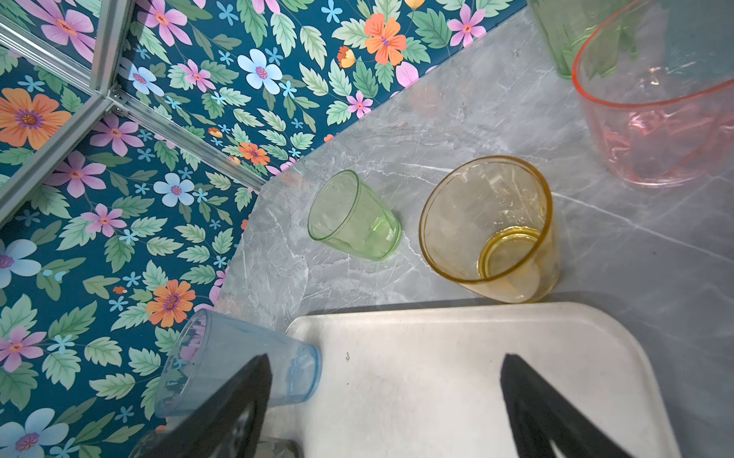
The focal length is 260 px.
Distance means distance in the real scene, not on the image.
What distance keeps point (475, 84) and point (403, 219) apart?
20.4cm

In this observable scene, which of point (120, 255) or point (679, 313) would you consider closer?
point (679, 313)

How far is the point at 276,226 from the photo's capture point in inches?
23.46

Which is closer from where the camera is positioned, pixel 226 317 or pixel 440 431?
pixel 440 431

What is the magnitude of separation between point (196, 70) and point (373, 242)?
22.61 inches

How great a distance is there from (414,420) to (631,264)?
19.8cm

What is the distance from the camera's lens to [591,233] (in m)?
0.196

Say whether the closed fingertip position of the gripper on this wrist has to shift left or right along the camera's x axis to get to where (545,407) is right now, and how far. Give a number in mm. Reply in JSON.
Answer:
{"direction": "right", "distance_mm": 45}

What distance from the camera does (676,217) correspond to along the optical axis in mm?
169

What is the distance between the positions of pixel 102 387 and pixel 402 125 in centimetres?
78.0

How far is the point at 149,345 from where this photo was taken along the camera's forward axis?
59.6 centimetres

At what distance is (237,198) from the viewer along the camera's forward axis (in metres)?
0.819

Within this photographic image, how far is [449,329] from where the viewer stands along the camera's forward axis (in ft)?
0.762

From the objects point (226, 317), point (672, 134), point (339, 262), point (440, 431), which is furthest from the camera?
point (339, 262)

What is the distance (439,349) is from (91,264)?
75.7 centimetres

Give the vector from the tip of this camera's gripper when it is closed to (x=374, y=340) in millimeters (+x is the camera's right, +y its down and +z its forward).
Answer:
(-8, 71, 184)

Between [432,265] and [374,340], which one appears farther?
[374,340]

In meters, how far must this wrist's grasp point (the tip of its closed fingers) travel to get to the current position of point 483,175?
0.142

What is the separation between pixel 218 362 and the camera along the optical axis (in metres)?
0.225

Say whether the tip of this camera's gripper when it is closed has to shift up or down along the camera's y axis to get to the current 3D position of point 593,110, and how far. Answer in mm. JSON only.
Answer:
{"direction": "up", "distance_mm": 111}

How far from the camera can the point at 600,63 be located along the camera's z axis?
0.168 m

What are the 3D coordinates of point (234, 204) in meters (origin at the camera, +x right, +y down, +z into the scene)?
(-0.469, -0.048, 0.810)

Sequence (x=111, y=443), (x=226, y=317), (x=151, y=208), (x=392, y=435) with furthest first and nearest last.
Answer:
(x=151, y=208) → (x=111, y=443) → (x=226, y=317) → (x=392, y=435)

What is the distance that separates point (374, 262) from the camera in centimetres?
33.6

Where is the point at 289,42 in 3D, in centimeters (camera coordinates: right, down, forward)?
(-17.6, -31.4, 48.3)

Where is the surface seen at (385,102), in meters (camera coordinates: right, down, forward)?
(0.005, -0.235, 0.546)

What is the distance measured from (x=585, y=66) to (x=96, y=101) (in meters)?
0.913
